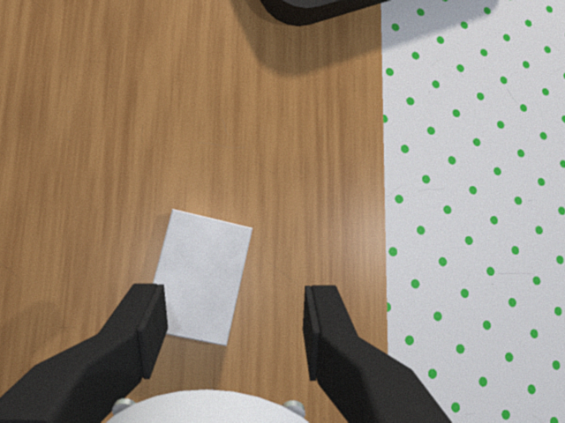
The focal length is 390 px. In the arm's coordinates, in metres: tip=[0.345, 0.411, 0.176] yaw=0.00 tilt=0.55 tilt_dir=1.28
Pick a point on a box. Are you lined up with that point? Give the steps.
Box: at (201, 275)
Going straight down, the gripper lands at: (218, 293)
Gap right in the picture: about -0.011 m
Gap up in the picture: about 0.011 m
Picture right, in the arm's axes = (cos(yaw), sin(yaw)) = (cos(0.00), sin(0.00)) = (1.000, 0.000)
Picture up, in the arm's axes = (-sin(yaw), cos(yaw)) = (0.000, 1.000)
Move = gap right * picture right + gap up * picture up = -0.011 * (1.000, 0.000) + 0.011 * (0.000, 1.000) = (-0.011, 0.011) m
Goal = tip + move = (0.345, 0.411) + (-0.011, 0.011) = (0.334, 0.422) m
Distance to move = sqrt((-0.011)^2 + 0.011^2) = 0.016 m
Lined up (within 0.02 m)? 0.016 < 0.02, so yes
